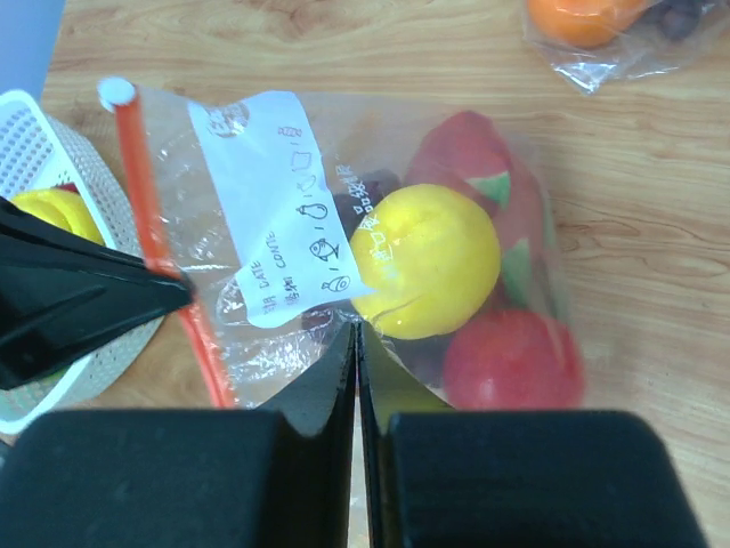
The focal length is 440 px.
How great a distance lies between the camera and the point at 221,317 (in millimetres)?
197

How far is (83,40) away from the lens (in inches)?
23.52

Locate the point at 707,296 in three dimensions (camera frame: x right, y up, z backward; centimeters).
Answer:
(21.4, -1.5, -26.9)

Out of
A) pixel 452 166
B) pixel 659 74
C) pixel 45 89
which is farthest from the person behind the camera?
pixel 45 89

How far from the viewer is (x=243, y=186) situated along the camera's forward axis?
20.3cm

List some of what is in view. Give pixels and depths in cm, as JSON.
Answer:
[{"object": "yellow fruit", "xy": [428, 257], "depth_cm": 18.8}]

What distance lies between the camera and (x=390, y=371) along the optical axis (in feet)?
0.32

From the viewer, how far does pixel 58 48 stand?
0.62m

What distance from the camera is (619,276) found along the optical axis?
0.29 metres

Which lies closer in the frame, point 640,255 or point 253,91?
point 640,255

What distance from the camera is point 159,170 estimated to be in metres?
0.20

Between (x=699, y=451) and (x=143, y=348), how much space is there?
480 mm

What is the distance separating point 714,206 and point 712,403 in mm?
121

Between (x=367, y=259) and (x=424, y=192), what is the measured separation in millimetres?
45

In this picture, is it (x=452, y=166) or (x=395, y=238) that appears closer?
(x=395, y=238)

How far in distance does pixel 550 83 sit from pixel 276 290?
269 millimetres

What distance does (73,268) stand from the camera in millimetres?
184

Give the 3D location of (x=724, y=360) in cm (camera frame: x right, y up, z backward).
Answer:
(21.9, -5.3, -26.2)
